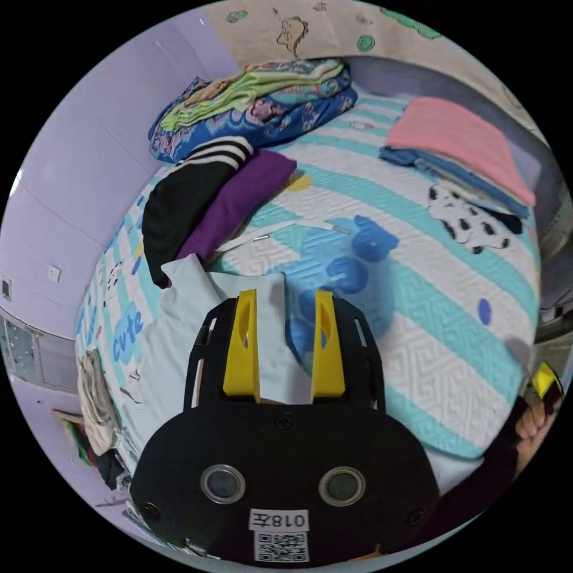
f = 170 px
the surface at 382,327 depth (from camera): 22 centimeters.
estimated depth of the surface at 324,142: 38 centimeters.
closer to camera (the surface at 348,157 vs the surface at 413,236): The surface at 413,236.
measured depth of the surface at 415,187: 26 centimeters.
